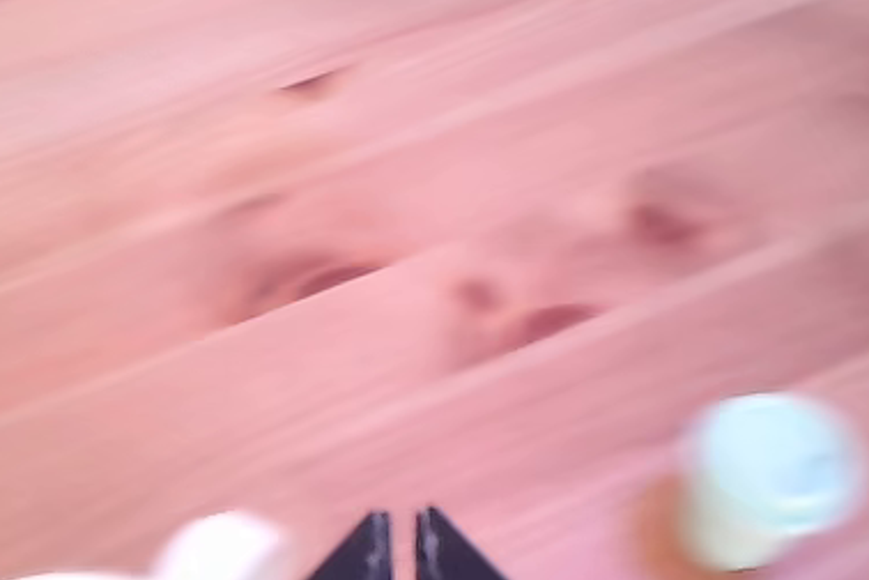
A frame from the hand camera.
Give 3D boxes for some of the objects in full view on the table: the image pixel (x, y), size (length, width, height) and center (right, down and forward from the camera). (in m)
- white mug: [764, 472]; [0.062, 0.034, 0.042]; [0.093, 0.051, 0.270] m

